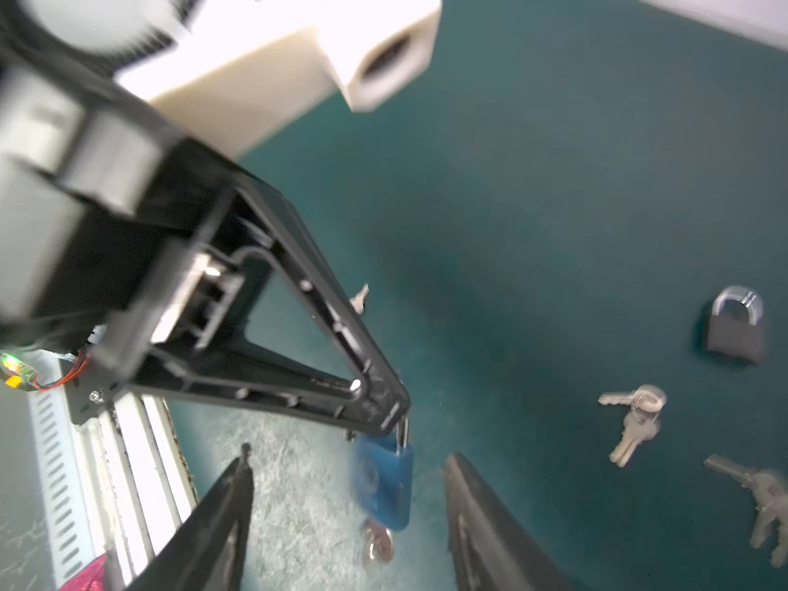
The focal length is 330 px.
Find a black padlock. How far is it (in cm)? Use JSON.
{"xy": [733, 327], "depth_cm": 25.4}
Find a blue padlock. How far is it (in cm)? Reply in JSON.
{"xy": [383, 480], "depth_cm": 10.5}
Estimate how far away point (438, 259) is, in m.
0.330
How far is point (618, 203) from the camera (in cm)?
31.3
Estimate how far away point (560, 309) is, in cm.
28.7
